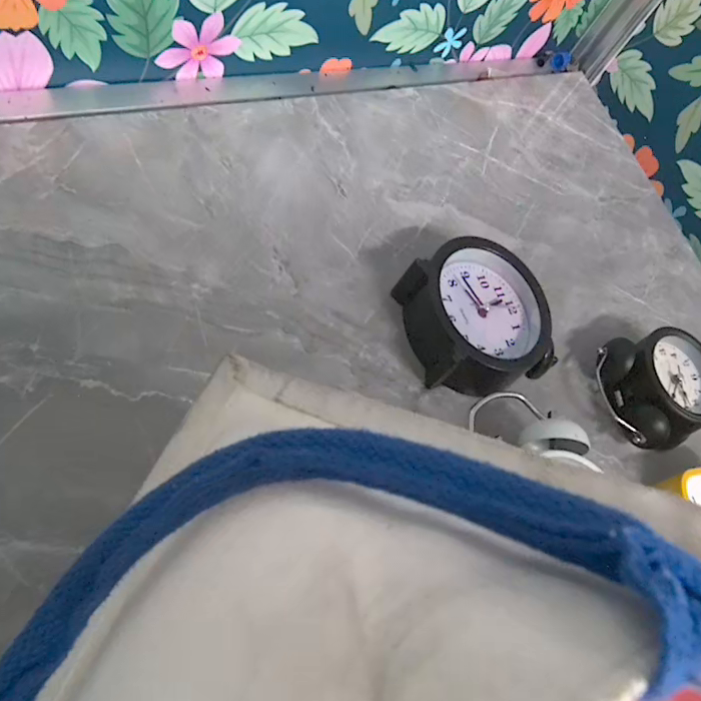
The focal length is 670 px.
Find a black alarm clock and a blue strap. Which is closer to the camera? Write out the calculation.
Black alarm clock: at (478, 320), depth ≈ 47.1 cm
Blue strap: at (678, 596), depth ≈ 9.6 cm
Depths: 9.6 < 47.1
Closer to the camera: blue strap
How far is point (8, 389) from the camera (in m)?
0.351
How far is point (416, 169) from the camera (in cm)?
56.0
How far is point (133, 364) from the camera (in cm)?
38.6
